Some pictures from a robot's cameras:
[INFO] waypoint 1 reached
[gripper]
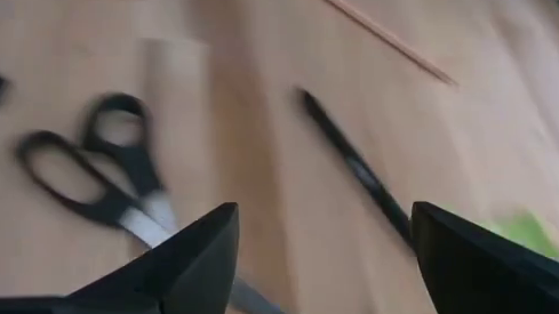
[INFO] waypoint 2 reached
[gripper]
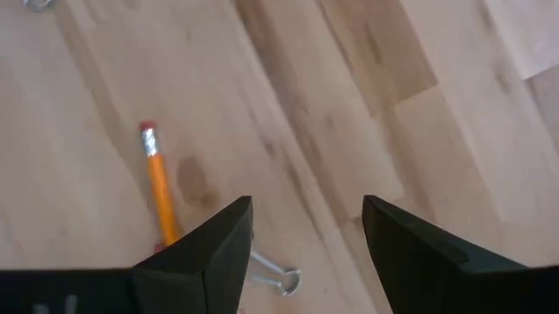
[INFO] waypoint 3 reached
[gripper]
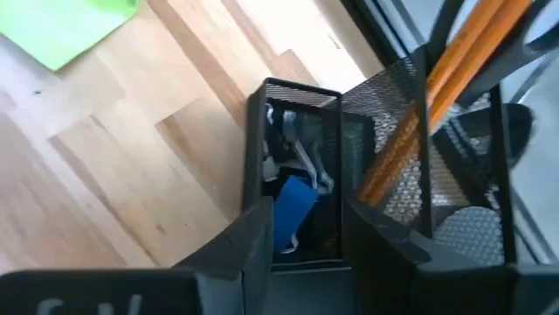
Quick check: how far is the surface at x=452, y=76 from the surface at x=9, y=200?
0.210 m
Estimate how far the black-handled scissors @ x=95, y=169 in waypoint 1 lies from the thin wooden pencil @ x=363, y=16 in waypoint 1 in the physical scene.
0.232 m
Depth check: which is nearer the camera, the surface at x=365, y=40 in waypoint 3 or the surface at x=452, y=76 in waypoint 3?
the surface at x=452, y=76 in waypoint 3
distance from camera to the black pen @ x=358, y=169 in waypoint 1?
0.238 m
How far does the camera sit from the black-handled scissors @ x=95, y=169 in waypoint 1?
0.214 m
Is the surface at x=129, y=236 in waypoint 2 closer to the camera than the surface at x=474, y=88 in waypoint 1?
yes
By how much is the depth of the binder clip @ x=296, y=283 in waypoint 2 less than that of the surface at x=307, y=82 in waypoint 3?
0.050 m
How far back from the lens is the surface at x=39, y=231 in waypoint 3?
0.137 m
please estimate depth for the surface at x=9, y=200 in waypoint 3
0.134 m
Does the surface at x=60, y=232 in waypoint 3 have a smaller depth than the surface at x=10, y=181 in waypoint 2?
yes
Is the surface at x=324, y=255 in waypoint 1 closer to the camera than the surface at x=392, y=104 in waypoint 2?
no
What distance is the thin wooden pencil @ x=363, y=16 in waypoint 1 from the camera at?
0.303 m
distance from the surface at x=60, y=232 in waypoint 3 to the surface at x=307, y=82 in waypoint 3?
0.175 m
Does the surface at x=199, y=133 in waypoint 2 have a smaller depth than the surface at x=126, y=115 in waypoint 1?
yes
